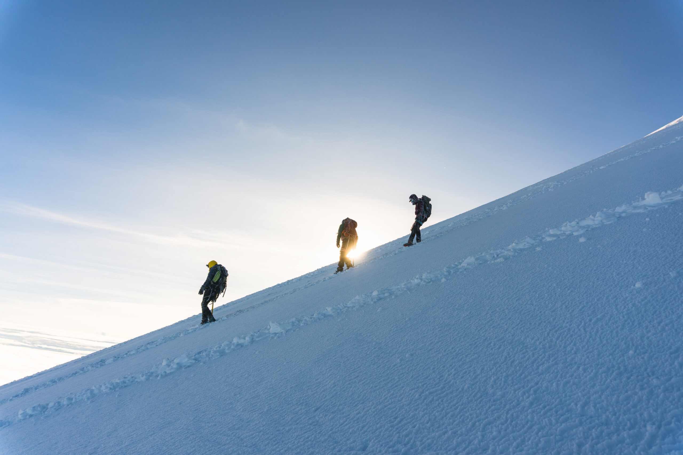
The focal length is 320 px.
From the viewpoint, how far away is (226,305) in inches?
550

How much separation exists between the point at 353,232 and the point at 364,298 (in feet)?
23.1

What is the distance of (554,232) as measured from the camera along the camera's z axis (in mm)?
5141

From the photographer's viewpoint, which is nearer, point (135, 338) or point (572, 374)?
point (572, 374)

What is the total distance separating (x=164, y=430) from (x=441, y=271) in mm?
4150

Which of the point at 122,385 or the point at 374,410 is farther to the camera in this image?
the point at 122,385

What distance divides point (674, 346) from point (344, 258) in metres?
9.91

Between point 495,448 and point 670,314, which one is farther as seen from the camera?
point 670,314

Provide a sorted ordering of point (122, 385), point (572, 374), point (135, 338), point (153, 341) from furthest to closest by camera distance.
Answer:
point (135, 338), point (153, 341), point (122, 385), point (572, 374)

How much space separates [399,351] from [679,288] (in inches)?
85.7

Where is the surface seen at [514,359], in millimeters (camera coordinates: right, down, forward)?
(1188, 905, 2213)

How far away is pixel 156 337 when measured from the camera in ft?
30.9

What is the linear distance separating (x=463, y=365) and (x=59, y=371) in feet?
35.3

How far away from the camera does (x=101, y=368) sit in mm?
6609

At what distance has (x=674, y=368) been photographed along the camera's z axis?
171 centimetres

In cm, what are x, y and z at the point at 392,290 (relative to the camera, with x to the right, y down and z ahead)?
(82, 101, 513)

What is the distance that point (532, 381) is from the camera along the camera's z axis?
1.96 m

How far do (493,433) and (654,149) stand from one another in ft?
41.6

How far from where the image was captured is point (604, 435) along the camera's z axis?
1.48 metres

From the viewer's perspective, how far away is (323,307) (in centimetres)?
566

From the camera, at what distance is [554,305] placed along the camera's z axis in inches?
110

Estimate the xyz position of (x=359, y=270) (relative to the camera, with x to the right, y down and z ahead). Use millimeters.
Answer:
(525, 1226, 9250)

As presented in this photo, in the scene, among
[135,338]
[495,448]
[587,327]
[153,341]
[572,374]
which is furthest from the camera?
[135,338]
